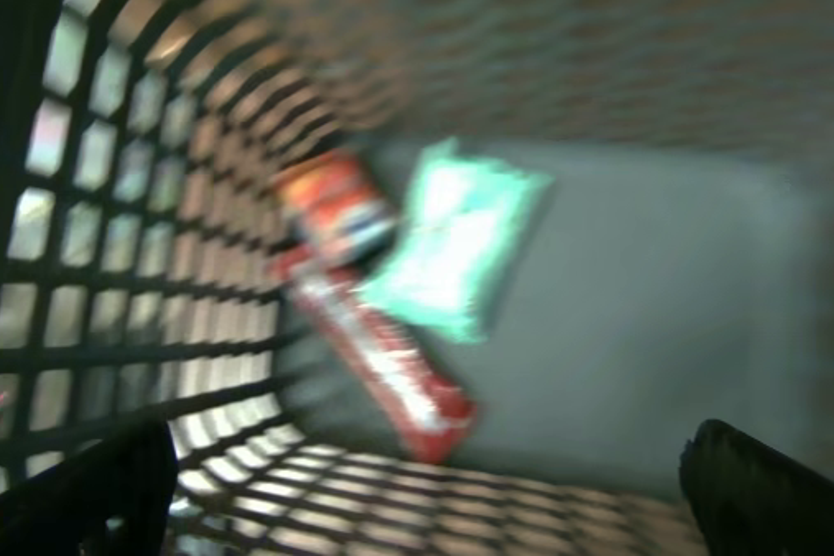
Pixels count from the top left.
end effector lateral offset to the crinkled red packet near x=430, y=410:
Right by 2 millimeters.
fingertips to the mint-green pack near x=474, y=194:
282 millimeters.
forward distance from the jaw tips along the gripper's pointing direction to the crinkled red packet:
205 millimeters.
